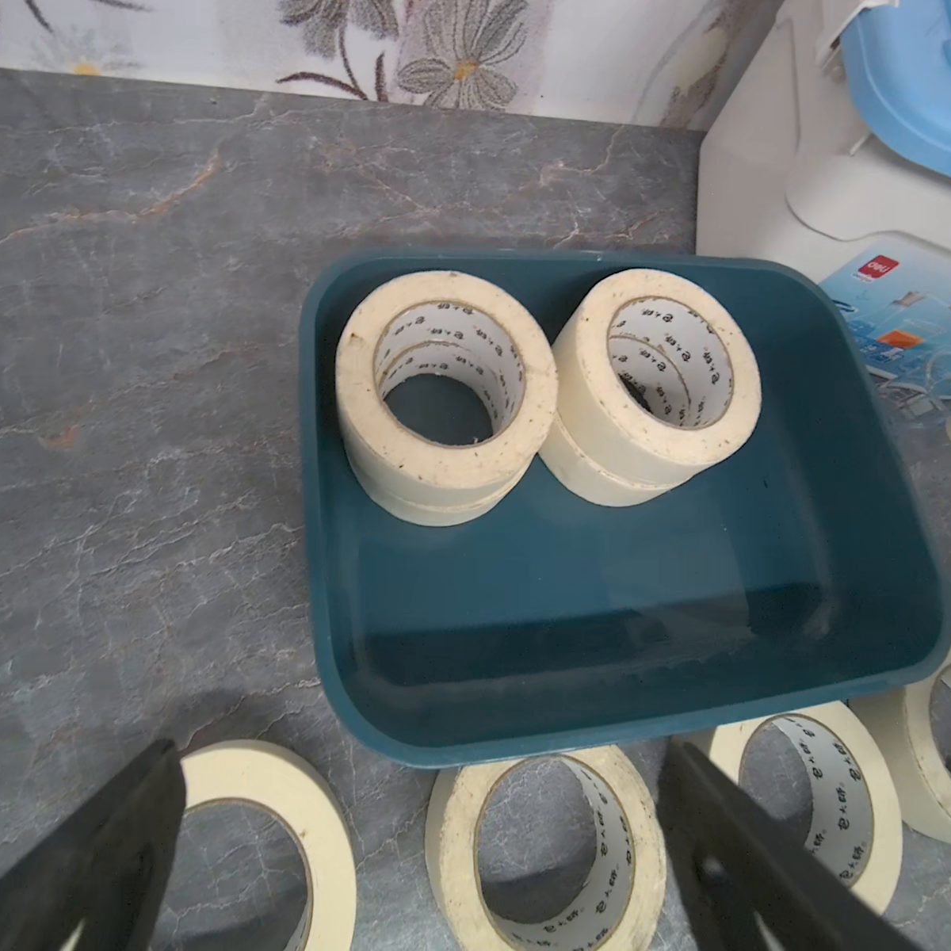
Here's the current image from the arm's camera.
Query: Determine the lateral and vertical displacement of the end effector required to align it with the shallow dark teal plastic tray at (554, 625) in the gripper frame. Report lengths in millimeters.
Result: right 82 mm / down 131 mm
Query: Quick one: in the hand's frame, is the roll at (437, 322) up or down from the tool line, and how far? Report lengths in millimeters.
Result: up 23 mm
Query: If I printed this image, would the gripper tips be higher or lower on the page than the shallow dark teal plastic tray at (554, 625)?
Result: lower
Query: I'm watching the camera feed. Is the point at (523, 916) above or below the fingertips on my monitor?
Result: below
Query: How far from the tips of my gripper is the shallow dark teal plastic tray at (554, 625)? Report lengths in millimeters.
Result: approx. 237 mm
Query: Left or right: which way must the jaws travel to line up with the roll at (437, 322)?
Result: right
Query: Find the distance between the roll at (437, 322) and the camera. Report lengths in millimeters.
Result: approx. 298 mm
